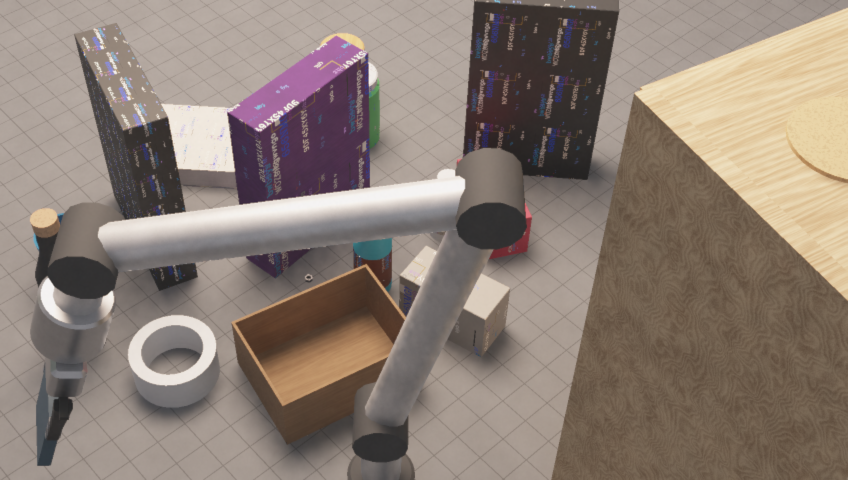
The image puts the box at (539,81) at a depth of 1.6 m.
In camera coordinates, the point at (373,85) has a depth of 1.6 m.
In this image, the depth of the point at (548,119) is roughly 1.6 m.
The z-distance from the camera to the point at (375,333) is 1.5 m.
From the viewpoint of this photo, the point at (482,40) is 1.5 m away.
The distance between the lens and the point at (38,457) is 1.2 m.
